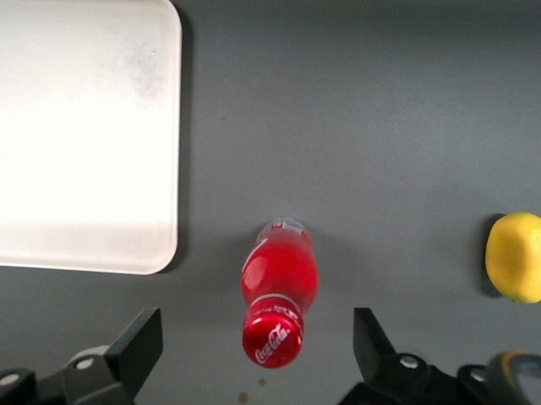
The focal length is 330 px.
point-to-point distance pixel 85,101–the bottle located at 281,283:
0.27 m.
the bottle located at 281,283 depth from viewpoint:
0.18 m.
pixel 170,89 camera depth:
0.31 m.
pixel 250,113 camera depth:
0.31 m.
